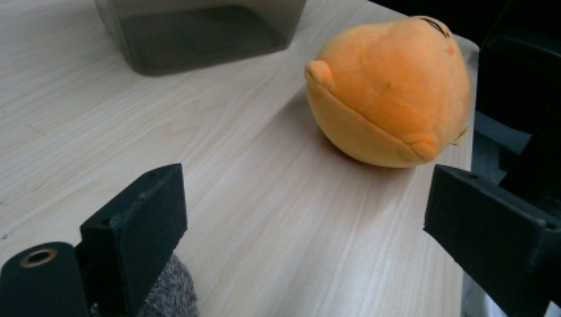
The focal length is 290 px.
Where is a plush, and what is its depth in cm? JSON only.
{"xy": [388, 81], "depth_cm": 19.2}
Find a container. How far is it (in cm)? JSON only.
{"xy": [176, 36], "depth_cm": 27.5}
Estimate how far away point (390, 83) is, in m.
0.19
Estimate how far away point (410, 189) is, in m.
0.25
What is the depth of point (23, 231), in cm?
17.1
